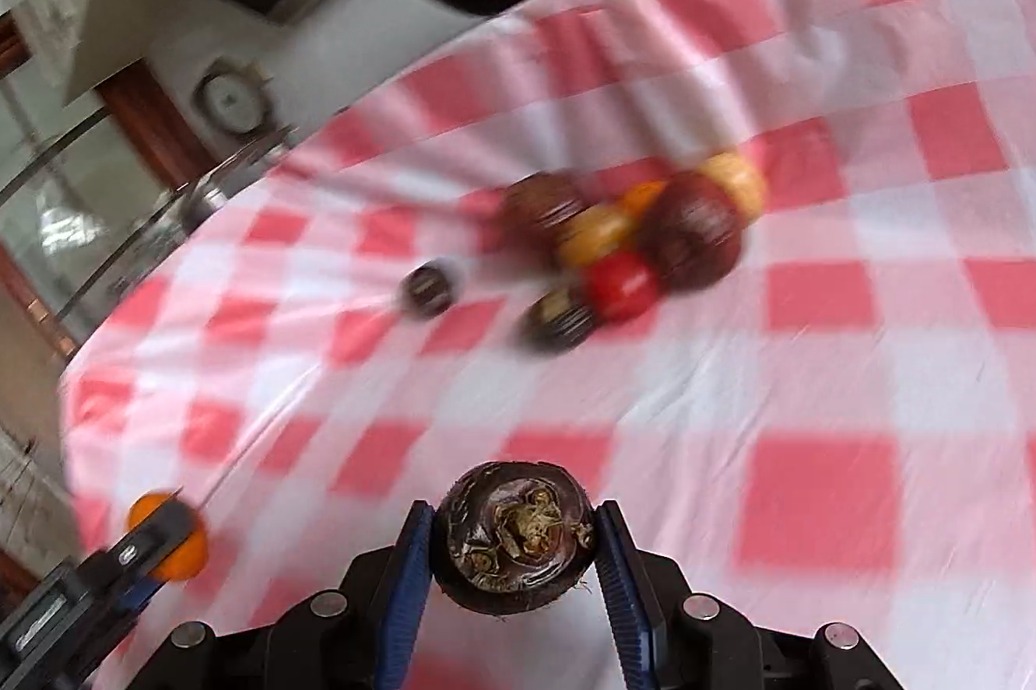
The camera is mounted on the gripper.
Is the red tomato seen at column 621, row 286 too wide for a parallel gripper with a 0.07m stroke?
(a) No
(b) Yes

a

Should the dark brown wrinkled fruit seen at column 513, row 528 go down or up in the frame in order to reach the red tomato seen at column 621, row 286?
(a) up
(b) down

a

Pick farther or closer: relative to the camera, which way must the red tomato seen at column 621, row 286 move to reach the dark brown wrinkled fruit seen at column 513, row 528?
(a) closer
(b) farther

a

